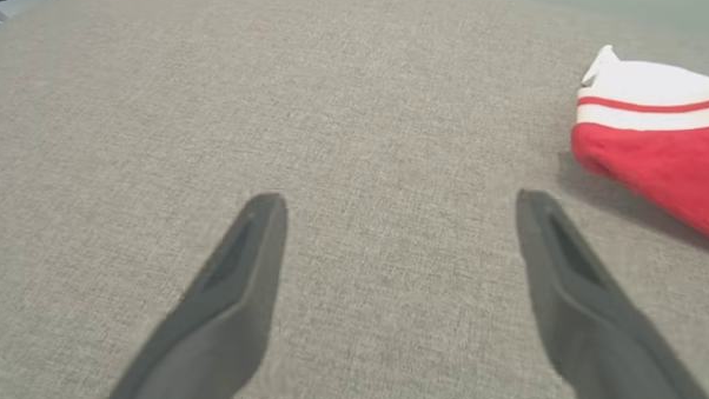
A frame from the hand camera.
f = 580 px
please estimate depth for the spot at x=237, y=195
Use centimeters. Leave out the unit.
23.4

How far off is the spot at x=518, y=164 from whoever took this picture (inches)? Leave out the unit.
9.9

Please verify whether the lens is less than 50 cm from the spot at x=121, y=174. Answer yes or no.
Yes.

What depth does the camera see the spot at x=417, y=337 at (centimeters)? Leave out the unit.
19.2

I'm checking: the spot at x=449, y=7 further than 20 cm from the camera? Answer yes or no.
Yes.

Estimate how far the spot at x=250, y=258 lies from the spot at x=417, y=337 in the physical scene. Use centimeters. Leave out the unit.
11.5

